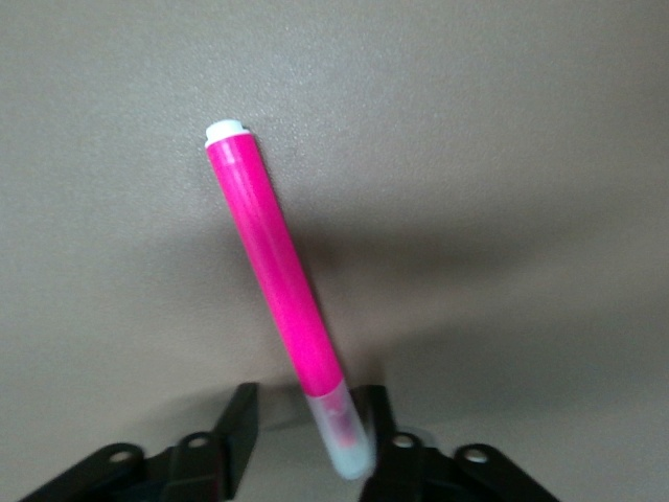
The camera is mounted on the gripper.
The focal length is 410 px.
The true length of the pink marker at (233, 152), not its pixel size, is 133 millimeters.
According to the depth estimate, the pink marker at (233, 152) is 123 millimeters from the camera.
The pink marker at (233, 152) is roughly 14 millimeters across.
